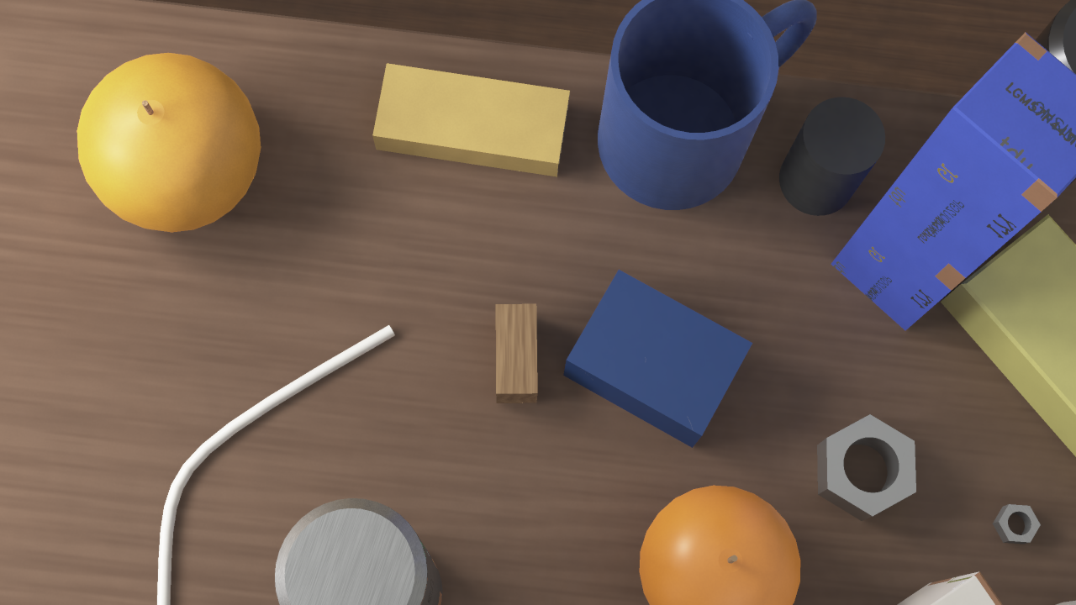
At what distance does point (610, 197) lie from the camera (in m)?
0.683

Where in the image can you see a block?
(471, 119)

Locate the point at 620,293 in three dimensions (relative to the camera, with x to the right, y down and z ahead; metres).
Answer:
(0.036, -0.004, 0.637)

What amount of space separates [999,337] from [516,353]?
213 mm

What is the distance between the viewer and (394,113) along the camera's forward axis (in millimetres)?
672

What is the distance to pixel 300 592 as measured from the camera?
50.4 cm

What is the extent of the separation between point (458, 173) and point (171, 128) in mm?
138

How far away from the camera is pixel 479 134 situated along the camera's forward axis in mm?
670

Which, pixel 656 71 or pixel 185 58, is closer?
pixel 185 58

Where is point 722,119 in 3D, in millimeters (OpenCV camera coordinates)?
(87, -86, 689)

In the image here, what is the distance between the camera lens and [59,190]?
67.8cm

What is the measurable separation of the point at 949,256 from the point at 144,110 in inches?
13.19

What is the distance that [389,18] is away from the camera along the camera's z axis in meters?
1.697

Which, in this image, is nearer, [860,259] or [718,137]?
[718,137]

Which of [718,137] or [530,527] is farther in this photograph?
[530,527]

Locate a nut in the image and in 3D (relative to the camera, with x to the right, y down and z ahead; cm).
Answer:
(893, 456), at (15.6, 6.8, 64.0)

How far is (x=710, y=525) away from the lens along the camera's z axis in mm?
587

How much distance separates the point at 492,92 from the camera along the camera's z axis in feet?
2.216

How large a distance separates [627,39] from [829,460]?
0.201m
